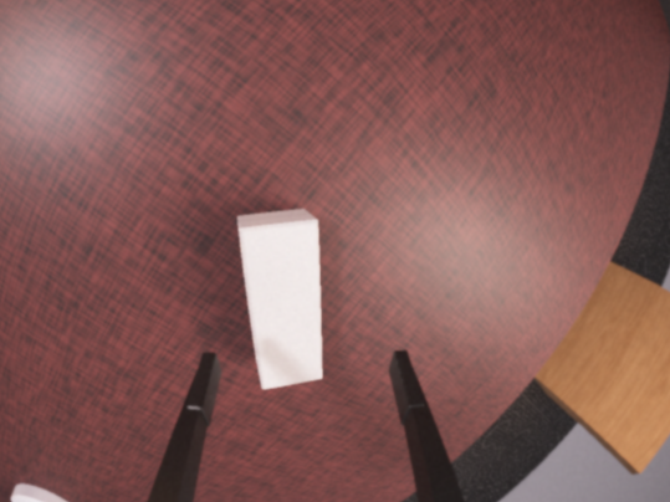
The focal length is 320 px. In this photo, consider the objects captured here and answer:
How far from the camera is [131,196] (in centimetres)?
14.0

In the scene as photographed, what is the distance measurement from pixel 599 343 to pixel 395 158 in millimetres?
2001

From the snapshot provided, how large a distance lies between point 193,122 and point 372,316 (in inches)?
6.40

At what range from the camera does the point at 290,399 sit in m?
0.22

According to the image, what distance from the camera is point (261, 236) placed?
0.464 ft

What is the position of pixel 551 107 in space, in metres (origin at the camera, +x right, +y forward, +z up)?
(0.190, 0.215, 0.123)

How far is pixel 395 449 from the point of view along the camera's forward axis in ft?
0.94

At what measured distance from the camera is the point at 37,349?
0.14 meters

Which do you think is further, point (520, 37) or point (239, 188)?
point (520, 37)

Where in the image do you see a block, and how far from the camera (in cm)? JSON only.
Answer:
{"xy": [284, 295], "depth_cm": 15.4}

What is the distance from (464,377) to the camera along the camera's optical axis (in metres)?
0.28

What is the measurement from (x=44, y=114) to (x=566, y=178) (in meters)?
0.40

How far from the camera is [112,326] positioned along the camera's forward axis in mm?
156

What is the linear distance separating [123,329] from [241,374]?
8.3cm

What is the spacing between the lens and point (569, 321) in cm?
33.3

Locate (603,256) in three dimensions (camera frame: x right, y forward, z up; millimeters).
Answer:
(359, 323, -4)

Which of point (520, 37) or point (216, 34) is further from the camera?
point (520, 37)
